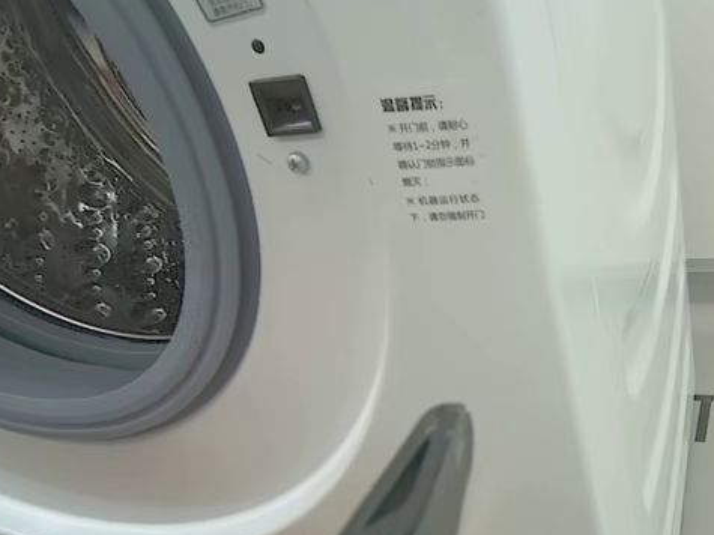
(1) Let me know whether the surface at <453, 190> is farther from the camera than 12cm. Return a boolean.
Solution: true
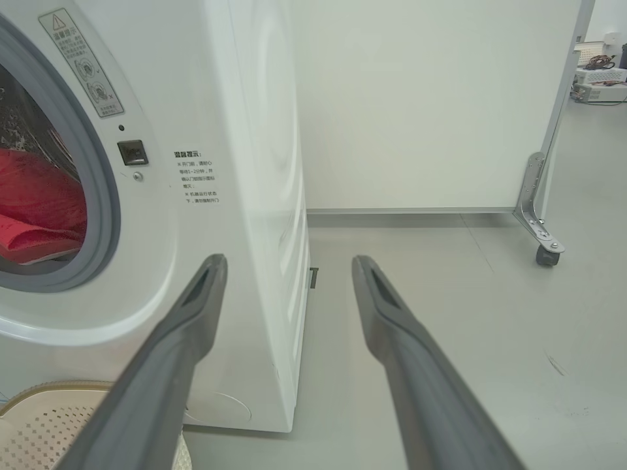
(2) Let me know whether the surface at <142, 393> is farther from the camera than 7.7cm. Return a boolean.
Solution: false
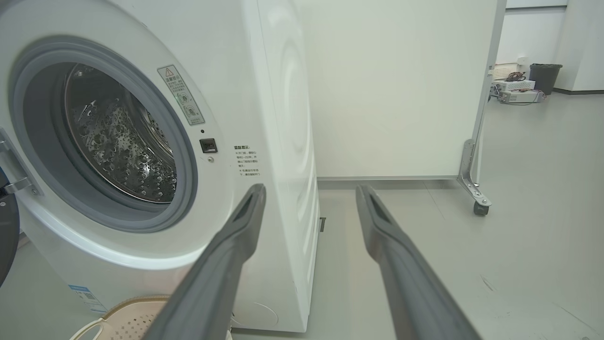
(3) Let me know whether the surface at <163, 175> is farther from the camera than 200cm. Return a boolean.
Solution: false
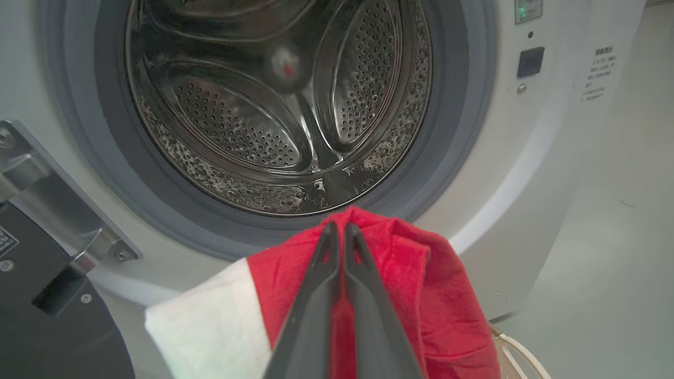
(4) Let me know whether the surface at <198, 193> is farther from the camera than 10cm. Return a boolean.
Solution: true
